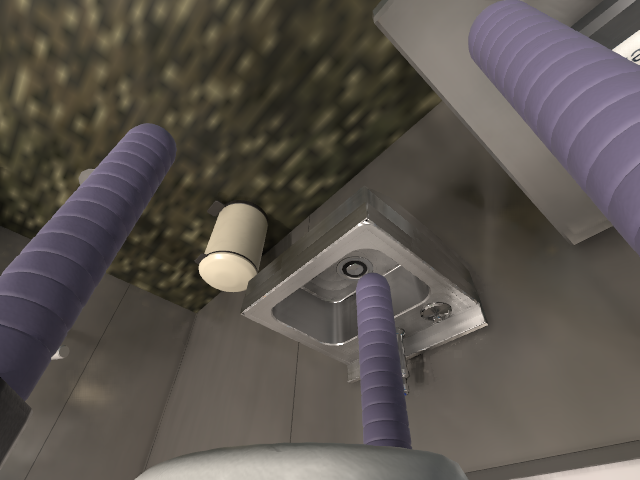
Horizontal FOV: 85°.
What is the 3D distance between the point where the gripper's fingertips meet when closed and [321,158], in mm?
1410

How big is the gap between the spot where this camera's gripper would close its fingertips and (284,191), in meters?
1.524

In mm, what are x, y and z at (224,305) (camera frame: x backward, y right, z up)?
(-2018, -547, -375)

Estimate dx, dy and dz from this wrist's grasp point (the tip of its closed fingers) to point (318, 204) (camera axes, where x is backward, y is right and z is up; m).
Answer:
(-1.547, -0.013, 0.143)

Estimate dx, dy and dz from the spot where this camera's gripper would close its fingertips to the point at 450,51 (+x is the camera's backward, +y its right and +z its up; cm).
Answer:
(-29.7, 15.5, 20.6)

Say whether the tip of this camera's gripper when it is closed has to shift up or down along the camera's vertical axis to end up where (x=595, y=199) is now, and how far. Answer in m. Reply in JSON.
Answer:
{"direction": "down", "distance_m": 0.021}

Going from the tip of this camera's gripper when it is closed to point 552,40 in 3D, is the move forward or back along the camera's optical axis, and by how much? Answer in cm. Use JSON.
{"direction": "back", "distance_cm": 7.1}

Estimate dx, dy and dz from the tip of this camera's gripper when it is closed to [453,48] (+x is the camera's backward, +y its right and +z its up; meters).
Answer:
(-0.294, 0.158, 0.208)

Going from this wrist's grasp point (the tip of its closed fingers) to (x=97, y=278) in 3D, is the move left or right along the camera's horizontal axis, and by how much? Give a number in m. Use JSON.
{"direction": "left", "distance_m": 0.059}

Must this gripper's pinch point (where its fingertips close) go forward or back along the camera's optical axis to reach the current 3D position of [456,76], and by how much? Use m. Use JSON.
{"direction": "forward", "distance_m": 0.317}

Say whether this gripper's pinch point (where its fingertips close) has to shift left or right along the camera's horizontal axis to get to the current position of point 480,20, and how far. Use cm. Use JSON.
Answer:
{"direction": "right", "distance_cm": 3.6}

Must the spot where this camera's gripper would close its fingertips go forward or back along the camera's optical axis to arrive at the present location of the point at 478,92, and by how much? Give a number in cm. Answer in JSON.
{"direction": "forward", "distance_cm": 33.0}

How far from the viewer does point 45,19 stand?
1.180 m

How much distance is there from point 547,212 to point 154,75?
4.385ft

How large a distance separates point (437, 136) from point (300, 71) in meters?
0.540

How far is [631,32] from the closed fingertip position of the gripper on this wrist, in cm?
45.4

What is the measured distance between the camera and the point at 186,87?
4.335 feet

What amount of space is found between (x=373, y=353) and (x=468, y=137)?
3.631 feet

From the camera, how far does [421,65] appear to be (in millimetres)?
447

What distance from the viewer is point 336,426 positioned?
90.4 cm
